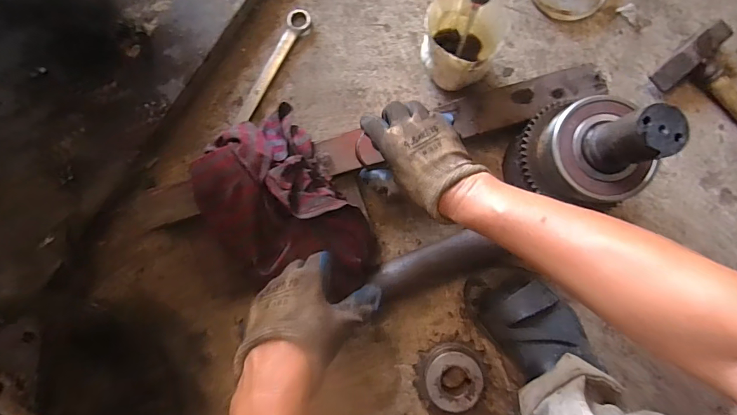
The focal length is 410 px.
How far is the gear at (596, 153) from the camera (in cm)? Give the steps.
Endpoints: (521, 132), (680, 152)
Physical size ≈ 15.7 cm
Size in the image = √((680 − 521)² + (152 − 132)²) = 160 px
Depth = focal length × physical size ÷ size in the image = 410 × 15.7 ÷ 160 = 40.2 cm
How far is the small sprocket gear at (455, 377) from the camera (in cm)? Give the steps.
Endpoints: (452, 342), (452, 413)
Physical size ≈ 9.1 cm
Size in the image = 413 − 342 = 71 px
Depth = focal length × physical size ÷ size in the image = 410 × 9.1 ÷ 71 = 52.5 cm
